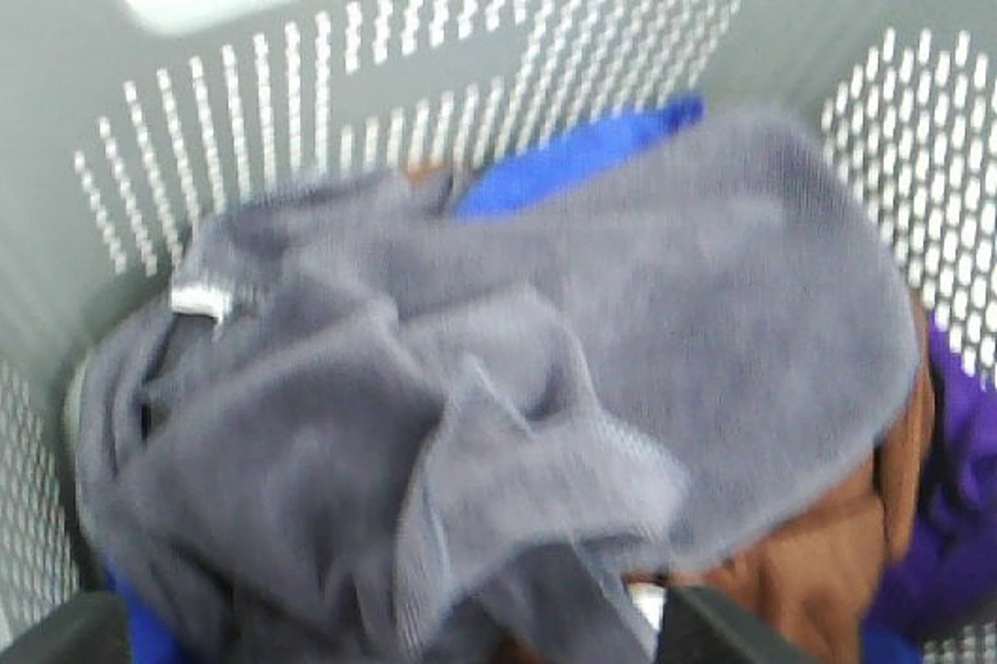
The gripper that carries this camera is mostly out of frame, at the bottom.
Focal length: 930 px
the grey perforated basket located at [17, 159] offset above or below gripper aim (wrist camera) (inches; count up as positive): 1.8
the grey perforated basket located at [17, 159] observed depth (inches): 10.3
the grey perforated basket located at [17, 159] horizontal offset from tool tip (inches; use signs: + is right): -4.0
